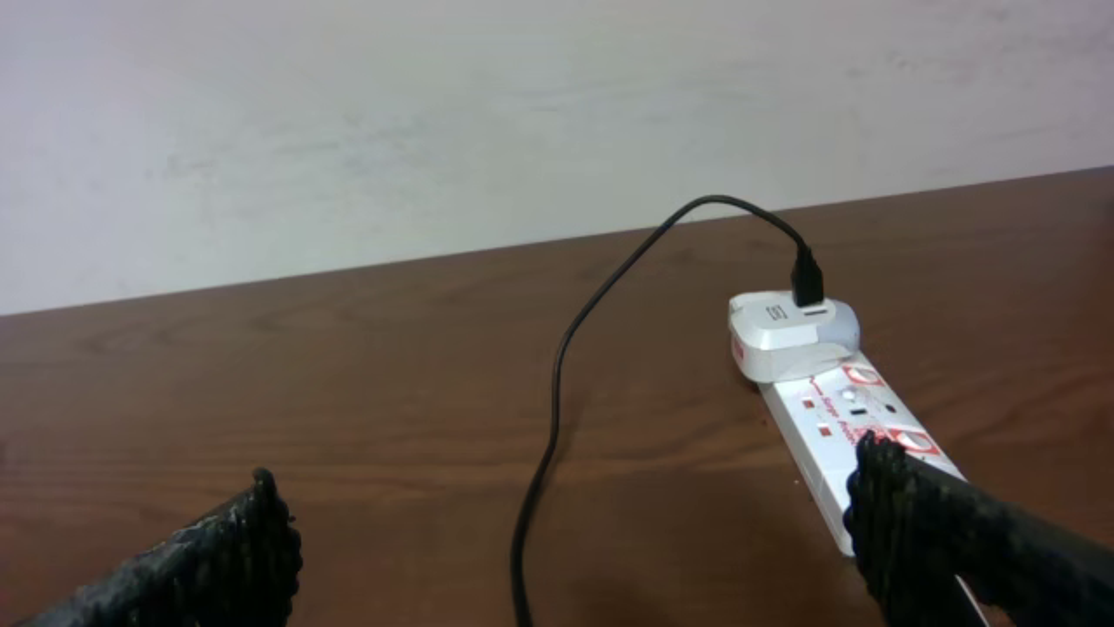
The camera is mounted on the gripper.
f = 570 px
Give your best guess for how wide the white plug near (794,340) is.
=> 5.0 cm
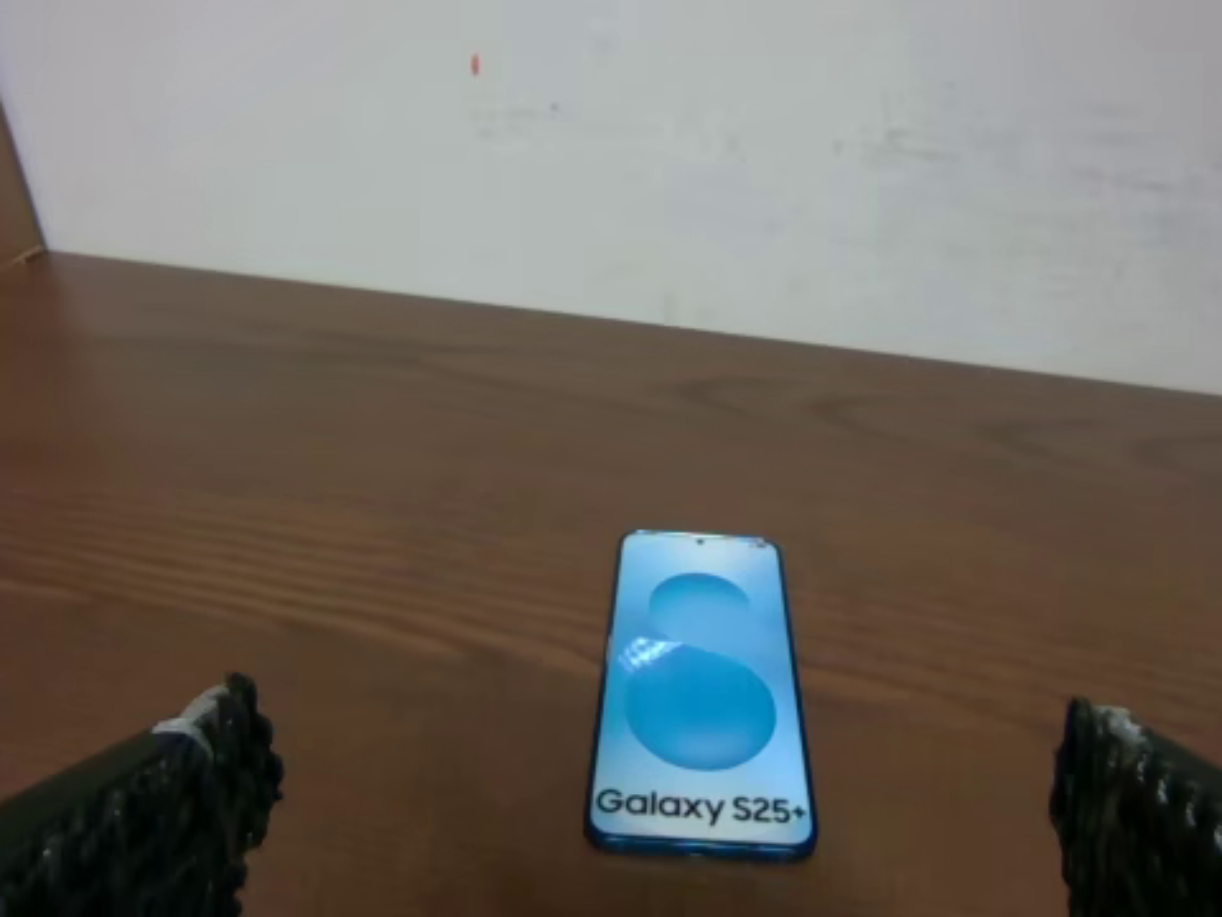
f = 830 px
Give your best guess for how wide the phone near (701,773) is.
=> 7.4 cm
